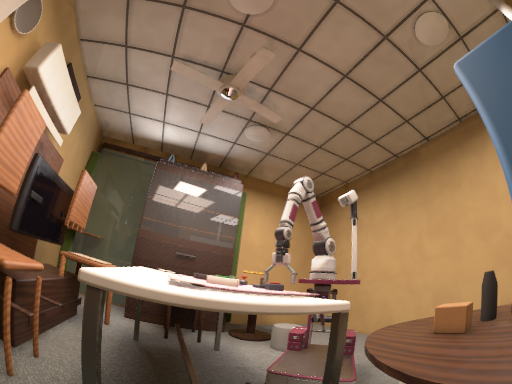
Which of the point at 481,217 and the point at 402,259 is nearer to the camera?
the point at 481,217

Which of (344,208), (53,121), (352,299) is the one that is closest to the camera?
(53,121)

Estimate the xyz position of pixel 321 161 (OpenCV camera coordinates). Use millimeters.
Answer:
(1058, -493, 3477)

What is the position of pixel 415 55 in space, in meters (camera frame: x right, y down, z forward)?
(1.507, -1.290, 1.445)

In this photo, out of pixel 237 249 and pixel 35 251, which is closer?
pixel 35 251

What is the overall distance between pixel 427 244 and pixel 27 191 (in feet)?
13.233

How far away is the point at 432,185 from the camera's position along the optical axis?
7.675 ft

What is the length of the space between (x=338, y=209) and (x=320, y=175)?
2.685 feet

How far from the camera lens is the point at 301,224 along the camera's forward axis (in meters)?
4.380

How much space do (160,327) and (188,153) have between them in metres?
2.759

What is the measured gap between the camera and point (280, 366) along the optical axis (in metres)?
1.082

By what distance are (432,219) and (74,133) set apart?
4873 millimetres

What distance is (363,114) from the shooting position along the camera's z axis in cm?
234.2

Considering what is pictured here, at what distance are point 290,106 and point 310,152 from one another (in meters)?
1.015

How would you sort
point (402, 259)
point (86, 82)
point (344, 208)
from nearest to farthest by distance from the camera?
point (86, 82) → point (402, 259) → point (344, 208)

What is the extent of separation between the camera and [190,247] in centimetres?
280.8

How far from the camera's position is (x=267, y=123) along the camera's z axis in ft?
9.166

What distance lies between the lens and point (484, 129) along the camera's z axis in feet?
5.330

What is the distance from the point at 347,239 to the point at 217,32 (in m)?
3.651

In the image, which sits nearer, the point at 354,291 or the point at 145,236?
the point at 145,236

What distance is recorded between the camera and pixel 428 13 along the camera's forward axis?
1000 millimetres

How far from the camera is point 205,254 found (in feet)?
9.333

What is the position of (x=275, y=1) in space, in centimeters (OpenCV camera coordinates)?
(15.4, -150.7, 130.9)
